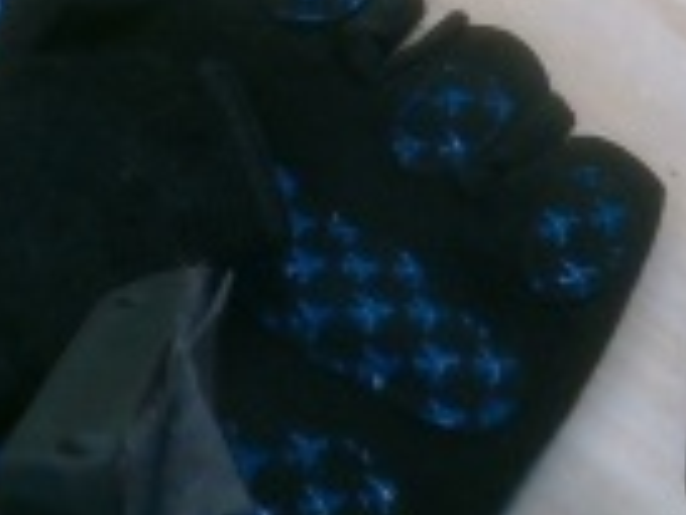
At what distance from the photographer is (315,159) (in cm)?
11.2

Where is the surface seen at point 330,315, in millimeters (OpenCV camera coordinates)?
(-1, 6, 104)

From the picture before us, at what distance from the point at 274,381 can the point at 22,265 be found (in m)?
0.024

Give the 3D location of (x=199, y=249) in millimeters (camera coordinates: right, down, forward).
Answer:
(-13, -1, 100)

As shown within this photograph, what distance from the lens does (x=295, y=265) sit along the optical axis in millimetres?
106

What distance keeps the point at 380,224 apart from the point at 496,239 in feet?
0.038

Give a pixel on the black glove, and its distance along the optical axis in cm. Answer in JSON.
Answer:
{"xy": [32, 174], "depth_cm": 10.1}

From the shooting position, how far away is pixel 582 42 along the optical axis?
0.155m

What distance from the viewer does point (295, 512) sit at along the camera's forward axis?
0.310ft

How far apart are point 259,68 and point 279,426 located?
4.1 cm

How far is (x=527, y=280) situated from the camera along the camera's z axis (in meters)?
0.105

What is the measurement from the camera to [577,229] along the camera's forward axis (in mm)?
107

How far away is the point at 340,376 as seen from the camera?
10.0 centimetres

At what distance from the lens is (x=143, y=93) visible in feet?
0.358
